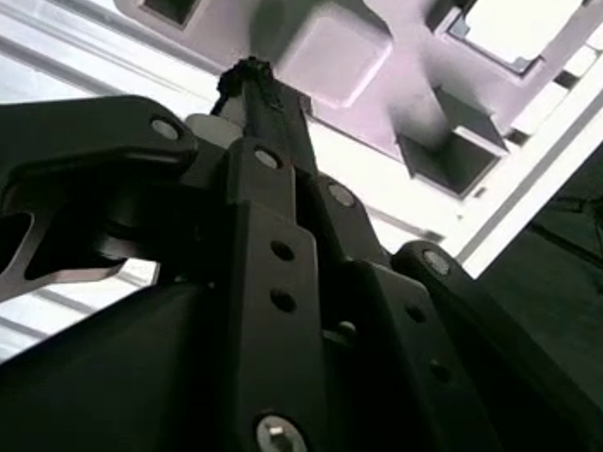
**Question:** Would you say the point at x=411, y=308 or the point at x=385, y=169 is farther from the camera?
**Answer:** The point at x=385, y=169.

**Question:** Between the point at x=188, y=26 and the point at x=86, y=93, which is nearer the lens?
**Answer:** The point at x=188, y=26.

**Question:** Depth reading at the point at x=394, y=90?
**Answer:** Around 0.363m.

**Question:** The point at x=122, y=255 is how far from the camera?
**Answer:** Around 0.112m.

